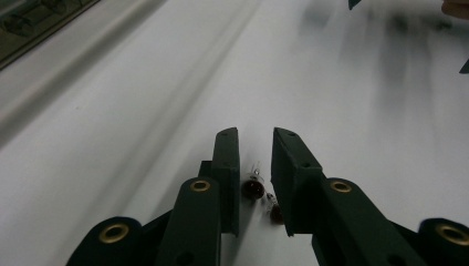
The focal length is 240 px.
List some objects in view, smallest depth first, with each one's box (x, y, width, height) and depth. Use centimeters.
- small dark red ornament: [267, 193, 17, 32]; 11.7 cm
- small dark red ornament: [241, 168, 24, 32]; 11.8 cm

